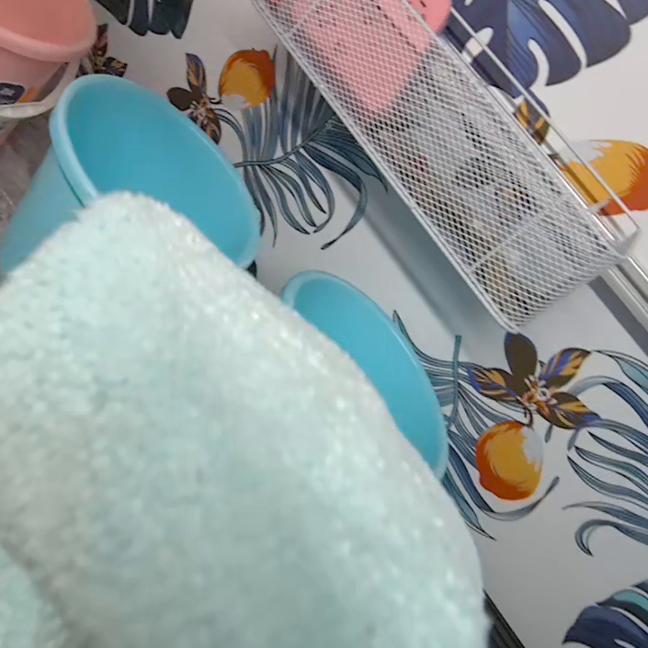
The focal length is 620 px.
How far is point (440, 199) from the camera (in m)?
0.544
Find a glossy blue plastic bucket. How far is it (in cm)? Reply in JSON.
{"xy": [331, 303], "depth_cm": 63.8}
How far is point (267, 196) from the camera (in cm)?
79.6
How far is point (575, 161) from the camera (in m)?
0.584
